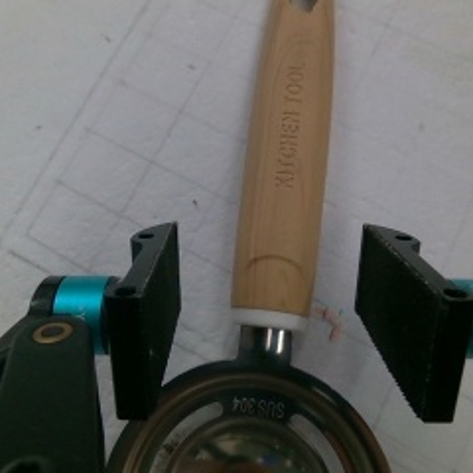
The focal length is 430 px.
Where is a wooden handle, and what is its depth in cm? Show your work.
Pixel: (282, 202)
Endpoints: (246, 150), (327, 159)
Apparent size = √((327 − 246)² + (159 − 150)²) = 81 px
Actual size ≈ 2.2 cm
Distance = focal length × actual size / apparent size = 430 × 2.2 / 81 = 11.7 cm
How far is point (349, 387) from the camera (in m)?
0.12
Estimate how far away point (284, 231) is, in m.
0.11
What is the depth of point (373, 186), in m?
0.13
